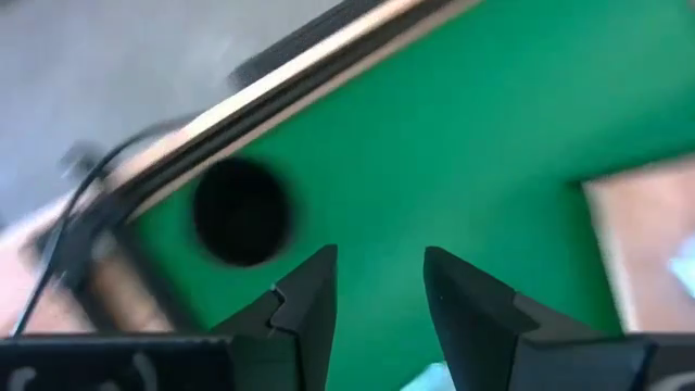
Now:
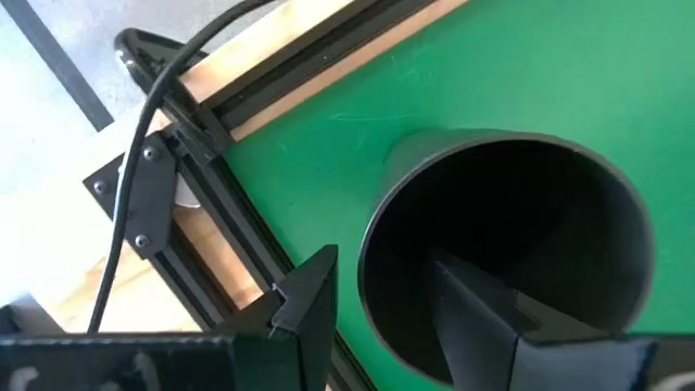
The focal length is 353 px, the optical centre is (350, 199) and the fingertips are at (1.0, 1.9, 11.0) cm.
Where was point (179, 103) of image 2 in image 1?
[100, 190]
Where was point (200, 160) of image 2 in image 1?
[111, 224]
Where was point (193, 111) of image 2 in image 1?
[109, 194]
